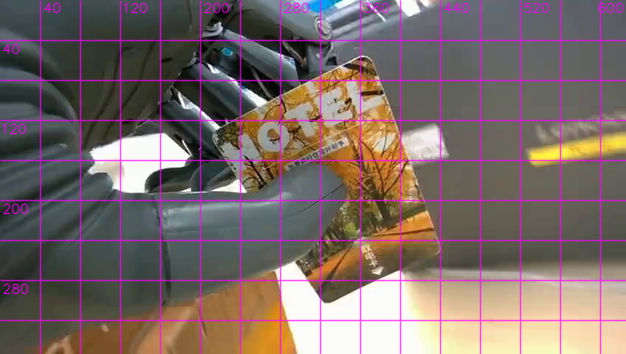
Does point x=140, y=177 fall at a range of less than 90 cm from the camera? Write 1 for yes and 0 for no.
1
